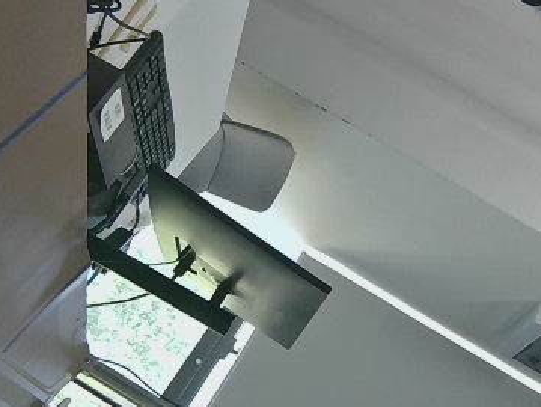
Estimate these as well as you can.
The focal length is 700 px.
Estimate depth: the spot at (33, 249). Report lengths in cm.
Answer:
87.3 cm
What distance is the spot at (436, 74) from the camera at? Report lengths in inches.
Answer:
99.2 in
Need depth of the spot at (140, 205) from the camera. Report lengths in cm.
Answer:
151.8 cm
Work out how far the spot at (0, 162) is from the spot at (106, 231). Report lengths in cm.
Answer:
73.1 cm
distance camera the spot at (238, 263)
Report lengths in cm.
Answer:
109.1 cm
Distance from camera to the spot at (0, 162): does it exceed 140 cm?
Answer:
Nope
